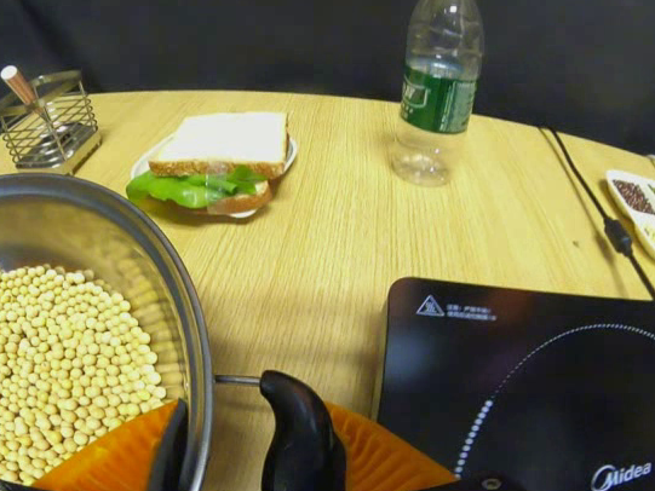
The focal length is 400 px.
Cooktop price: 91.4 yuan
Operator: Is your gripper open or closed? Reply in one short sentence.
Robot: My gripper looks open, with a gap between its orange fingers.
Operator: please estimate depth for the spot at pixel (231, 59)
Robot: 0.506 m
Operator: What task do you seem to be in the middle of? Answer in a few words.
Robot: Handling a metal pot of beans
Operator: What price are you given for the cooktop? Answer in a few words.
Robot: 91.4 yuan
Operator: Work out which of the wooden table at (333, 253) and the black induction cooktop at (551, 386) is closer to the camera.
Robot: the black induction cooktop
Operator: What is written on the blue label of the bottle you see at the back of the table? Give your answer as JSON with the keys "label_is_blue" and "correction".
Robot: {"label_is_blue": false, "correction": "The bottle's label is green, not blue, and its writing is too blurry to read reliably."}
